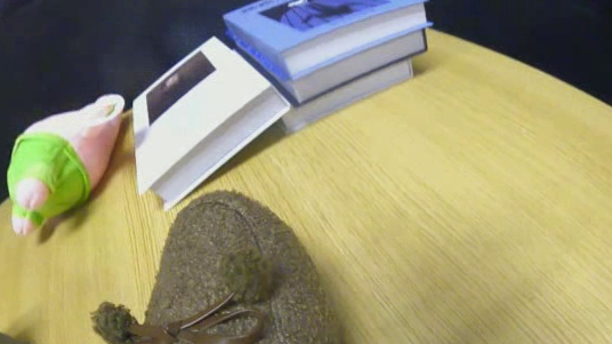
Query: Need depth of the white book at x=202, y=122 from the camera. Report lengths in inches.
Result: Roughly 13.9 inches.
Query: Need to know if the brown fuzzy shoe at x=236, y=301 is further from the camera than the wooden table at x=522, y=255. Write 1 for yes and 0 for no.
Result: 0
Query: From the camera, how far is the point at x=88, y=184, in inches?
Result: It's roughly 15.9 inches from the lens.
